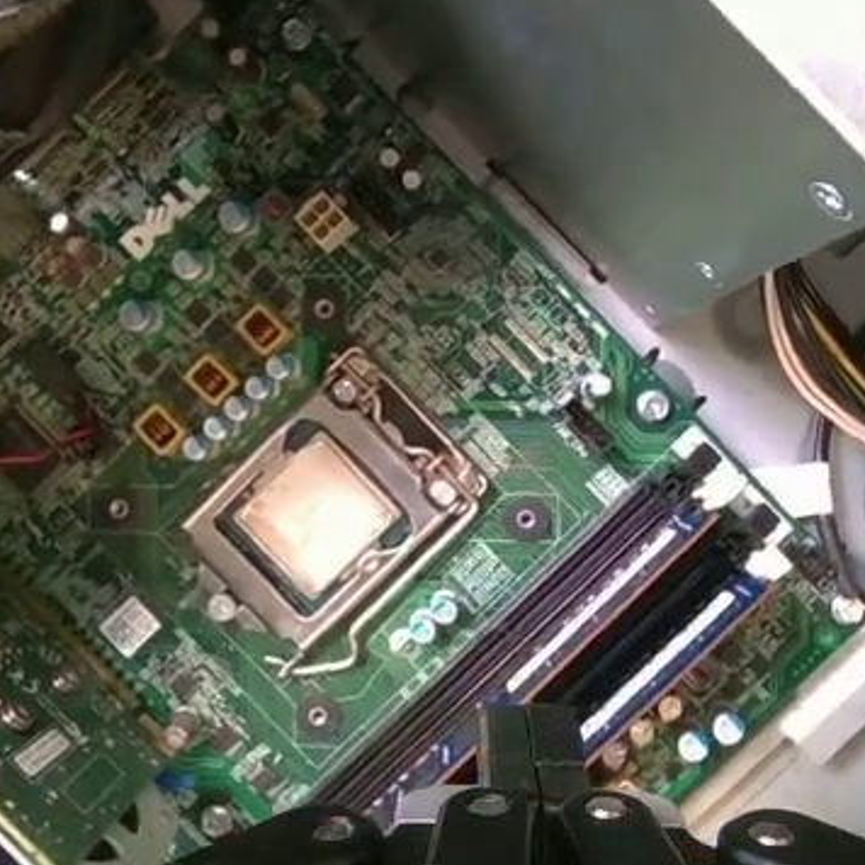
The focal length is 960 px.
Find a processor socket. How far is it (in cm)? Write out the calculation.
Position in the image: (358, 492)
Opposite edges: (250, 611), (429, 419)
Size in the image = √((429 − 250)² + (611 − 419)²) = 262 px
Real size ≈ 6.7 cm
Distance = focal length × real size ÷ size in the image = 960 × 6.7 ÷ 262 = 24.5 cm
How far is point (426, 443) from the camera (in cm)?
24.5
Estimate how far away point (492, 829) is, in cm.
11.3
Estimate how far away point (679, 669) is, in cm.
22.3
